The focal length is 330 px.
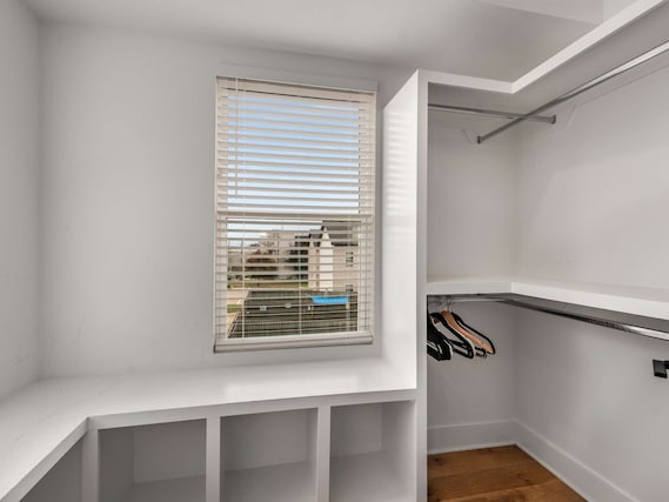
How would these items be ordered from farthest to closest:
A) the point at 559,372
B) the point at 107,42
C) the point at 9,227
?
1. the point at 559,372
2. the point at 107,42
3. the point at 9,227

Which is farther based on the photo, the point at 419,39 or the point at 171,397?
the point at 419,39

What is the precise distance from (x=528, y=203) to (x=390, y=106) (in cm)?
106

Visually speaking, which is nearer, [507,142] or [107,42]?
[107,42]

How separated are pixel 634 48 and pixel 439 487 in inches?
84.1

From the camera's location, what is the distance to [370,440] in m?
1.91

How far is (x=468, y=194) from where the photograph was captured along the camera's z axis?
6.87ft

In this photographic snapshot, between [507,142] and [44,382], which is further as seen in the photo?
[507,142]

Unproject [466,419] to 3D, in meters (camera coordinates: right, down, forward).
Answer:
(0.80, 1.03, 2.09)

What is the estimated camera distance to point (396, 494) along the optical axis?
158cm

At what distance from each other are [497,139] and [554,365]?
137 centimetres

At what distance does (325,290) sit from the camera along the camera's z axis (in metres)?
1.87

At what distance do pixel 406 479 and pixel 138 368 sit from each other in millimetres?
1390

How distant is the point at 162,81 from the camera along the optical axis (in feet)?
5.35

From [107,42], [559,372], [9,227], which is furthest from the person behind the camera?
[559,372]

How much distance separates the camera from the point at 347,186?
189cm

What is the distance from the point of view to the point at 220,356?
1713mm

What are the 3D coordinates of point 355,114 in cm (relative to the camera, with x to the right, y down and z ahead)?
(12, -77, 190)

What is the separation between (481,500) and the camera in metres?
1.65

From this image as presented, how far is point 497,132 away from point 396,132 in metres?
0.60

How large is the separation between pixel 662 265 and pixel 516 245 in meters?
0.75

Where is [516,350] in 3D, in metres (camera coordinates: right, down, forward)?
(1.16, 0.64, 2.18)

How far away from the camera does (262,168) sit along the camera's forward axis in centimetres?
176
